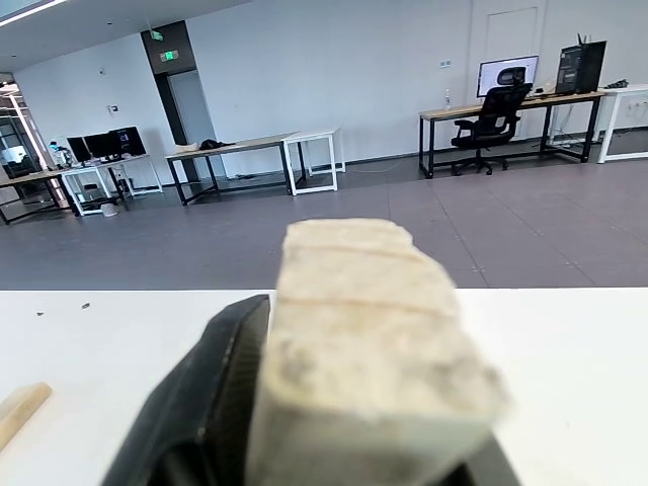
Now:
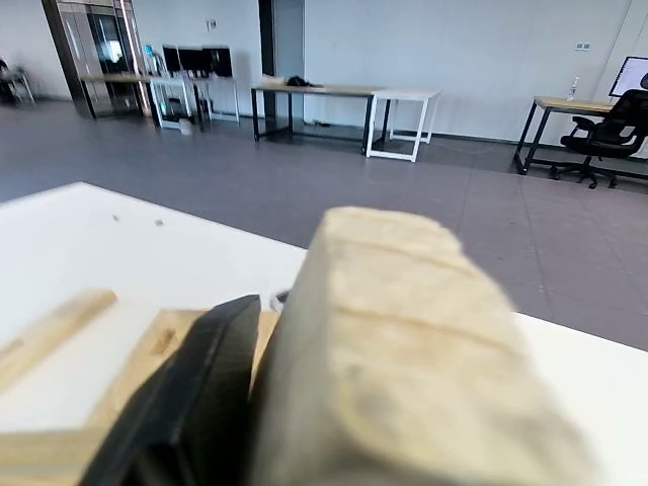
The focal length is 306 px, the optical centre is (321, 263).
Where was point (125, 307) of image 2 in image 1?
[63, 396]
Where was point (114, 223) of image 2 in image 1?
[38, 319]
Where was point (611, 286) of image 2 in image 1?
[527, 250]
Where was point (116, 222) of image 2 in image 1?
[40, 317]
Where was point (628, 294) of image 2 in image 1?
[543, 253]
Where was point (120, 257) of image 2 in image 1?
[49, 349]
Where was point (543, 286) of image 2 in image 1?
[473, 266]
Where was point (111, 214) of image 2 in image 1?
[34, 311]
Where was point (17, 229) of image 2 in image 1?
out of view
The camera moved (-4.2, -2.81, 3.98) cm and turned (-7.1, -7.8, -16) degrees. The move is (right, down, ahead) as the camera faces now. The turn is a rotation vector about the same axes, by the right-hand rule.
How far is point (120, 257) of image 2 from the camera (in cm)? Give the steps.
Same point in image 1: (49, 349)
Lens distortion: small
Without the rotation = (49, 349) rotated by (7.1, 7.8, 16) degrees = (112, 240)
Shift in y = 240 - 257 = -17 px
Pixels from centre = 240 - 263 = -23 px
Depth = (focal length * move down - pixels from centre * move ahead) / shift = (306 * (-2.81) - (-23) * 3.98) / (-17) = (-859.86 - (-91.54)) / (-17) = -768.32 / (-17) = 45.2 cm
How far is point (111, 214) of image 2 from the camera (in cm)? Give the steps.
Same point in image 1: (34, 311)
Lens distortion: small
Without the rotation = (34, 311) rotated by (7.1, 7.8, 16) degrees = (106, 203)
Shift in y = 203 - 214 = -11 px
Pixels from centre = 203 - 263 = -60 px
Depth = (focal length * move down - pixels from centre * move ahead) / shift = (306 * (-2.81) - (-60) * 3.98) / (-11) = (-859.86 - (-238.8)) / (-11) = -621.06 / (-11) = 56.5 cm
